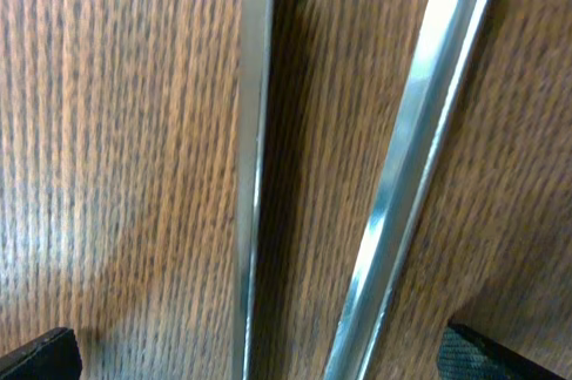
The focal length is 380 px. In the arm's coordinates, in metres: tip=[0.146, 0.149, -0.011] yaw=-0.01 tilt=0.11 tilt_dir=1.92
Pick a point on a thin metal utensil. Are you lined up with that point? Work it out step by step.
Thin metal utensil: at (452, 18)
Where the gripper would land: (258, 339)
Gap right in the image ≈ 0.035 m
Gap up in the image ≈ 0.074 m
Image right, in the arm's axes = (cos(yaw), sin(yaw)) = (cos(-0.01), sin(-0.01)) = (1.000, -0.010)
Image up, in the arm's axes = (-sin(yaw), cos(yaw)) = (0.010, 1.000)
Move = gap right × image right + gap up × image up = 0.035 × (1.000, -0.010) + 0.074 × (0.010, 1.000) = (0.036, 0.074) m
Goal = tip + move = (0.146, 0.149) + (0.036, 0.074) = (0.182, 0.223) m
Distance to move = √(0.036² + 0.074²) = 0.082 m
Lined up (within 0.02 m)? 0.082 ≥ 0.02, so no
